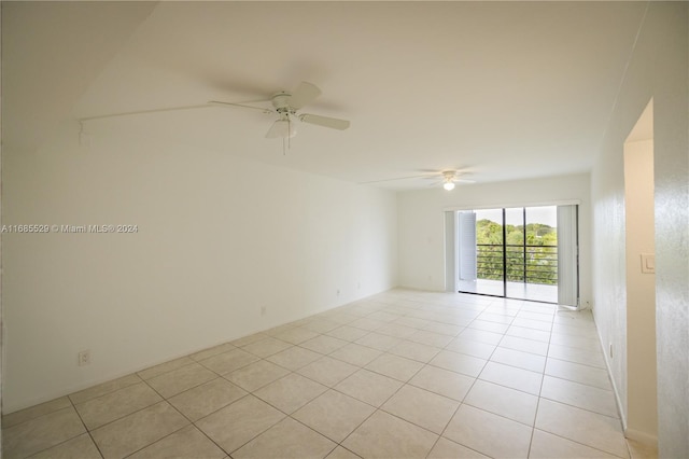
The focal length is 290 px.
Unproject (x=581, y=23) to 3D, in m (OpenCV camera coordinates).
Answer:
(1.14, -0.99, 1.37)

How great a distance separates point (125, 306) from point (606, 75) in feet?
14.3

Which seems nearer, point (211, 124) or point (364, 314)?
point (211, 124)

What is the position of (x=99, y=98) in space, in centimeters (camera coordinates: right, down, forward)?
(-181, -96, 211)

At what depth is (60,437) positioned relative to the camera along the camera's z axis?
6.50 feet

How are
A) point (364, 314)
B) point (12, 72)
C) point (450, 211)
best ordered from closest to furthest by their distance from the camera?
point (12, 72)
point (364, 314)
point (450, 211)

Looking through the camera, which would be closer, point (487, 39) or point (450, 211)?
point (487, 39)

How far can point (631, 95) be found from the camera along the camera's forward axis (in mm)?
1681

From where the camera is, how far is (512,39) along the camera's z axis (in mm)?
1486

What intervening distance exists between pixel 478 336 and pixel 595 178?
8.68 feet

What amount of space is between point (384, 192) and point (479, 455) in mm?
5471

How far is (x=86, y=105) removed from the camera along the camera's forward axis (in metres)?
2.22

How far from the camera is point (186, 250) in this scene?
3314 millimetres

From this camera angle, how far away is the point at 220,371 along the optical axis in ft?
9.57

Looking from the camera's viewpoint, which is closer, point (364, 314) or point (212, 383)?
point (212, 383)

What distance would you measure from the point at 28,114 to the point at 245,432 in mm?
2526

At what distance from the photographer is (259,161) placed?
4008 mm

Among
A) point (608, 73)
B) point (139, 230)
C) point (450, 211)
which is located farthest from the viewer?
point (450, 211)

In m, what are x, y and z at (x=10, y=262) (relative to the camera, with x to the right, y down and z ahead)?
(-2.65, 0.26, 2.27)

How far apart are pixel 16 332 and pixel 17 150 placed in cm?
147

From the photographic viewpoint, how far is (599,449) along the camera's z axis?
5.97ft

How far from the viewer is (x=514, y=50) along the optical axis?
158cm

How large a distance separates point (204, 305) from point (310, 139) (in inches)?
91.7
